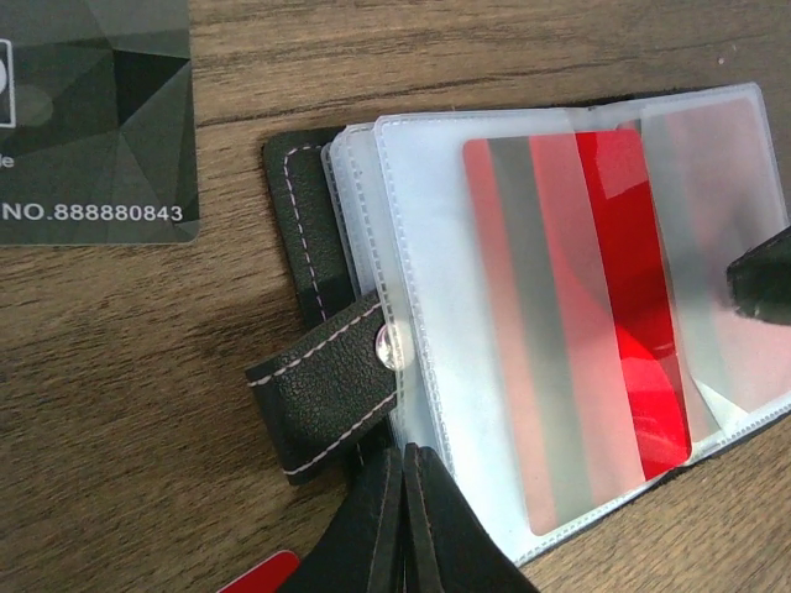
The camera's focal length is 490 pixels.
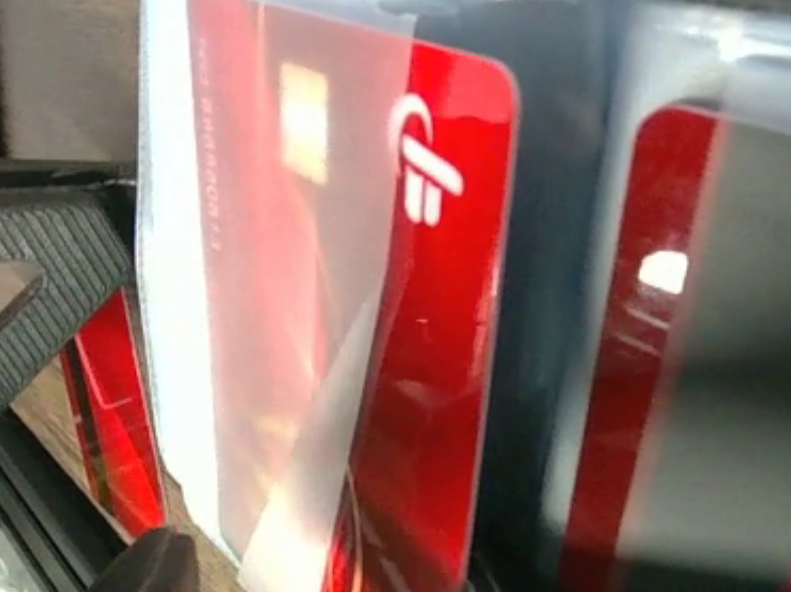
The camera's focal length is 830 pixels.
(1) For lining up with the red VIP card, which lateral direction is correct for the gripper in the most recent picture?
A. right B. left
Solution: A. right
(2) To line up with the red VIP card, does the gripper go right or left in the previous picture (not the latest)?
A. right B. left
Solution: A. right
